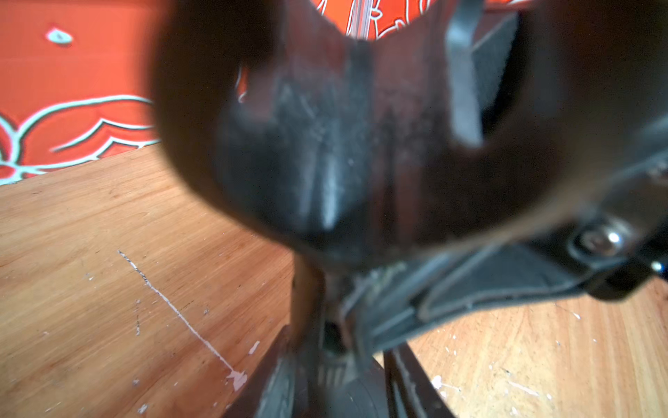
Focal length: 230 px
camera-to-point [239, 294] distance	8 inches.
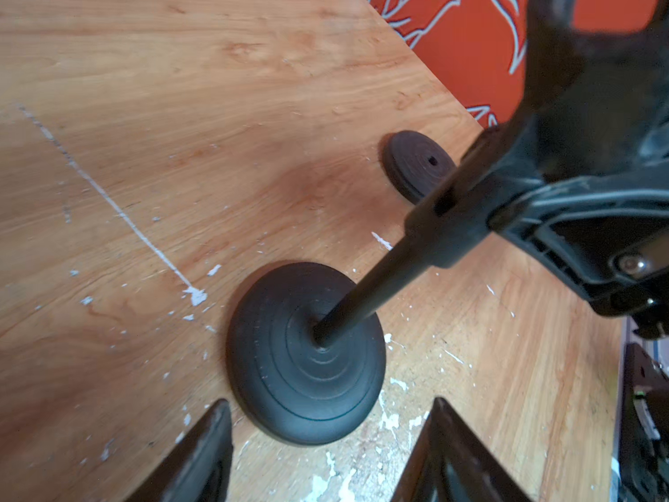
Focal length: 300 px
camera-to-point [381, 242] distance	12 inches.
